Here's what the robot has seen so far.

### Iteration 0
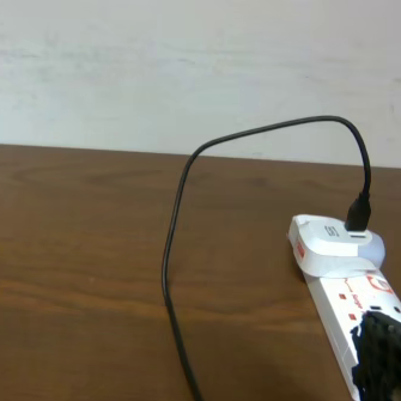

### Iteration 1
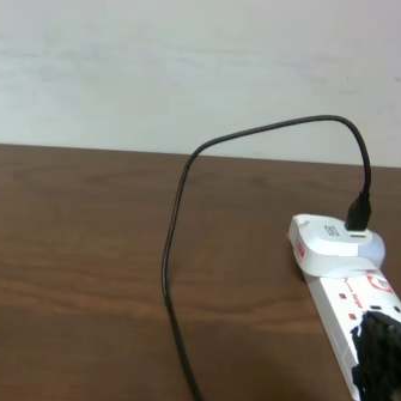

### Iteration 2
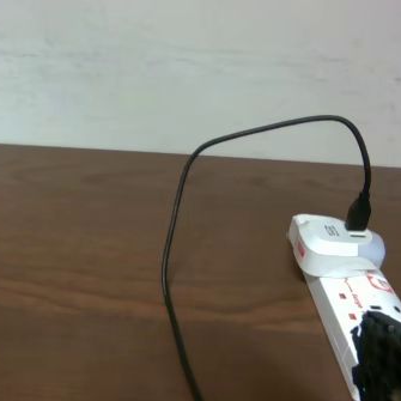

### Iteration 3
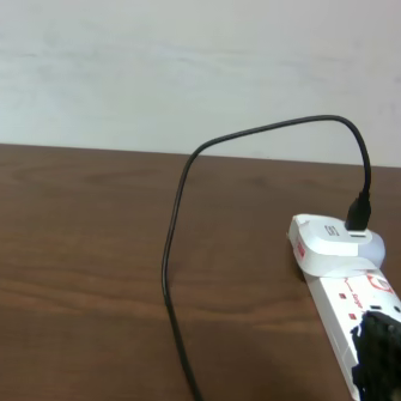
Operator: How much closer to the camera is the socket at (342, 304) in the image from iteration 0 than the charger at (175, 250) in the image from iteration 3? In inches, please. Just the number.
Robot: 3.6
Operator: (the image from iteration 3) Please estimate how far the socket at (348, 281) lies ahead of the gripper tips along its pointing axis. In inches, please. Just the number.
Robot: 8.0
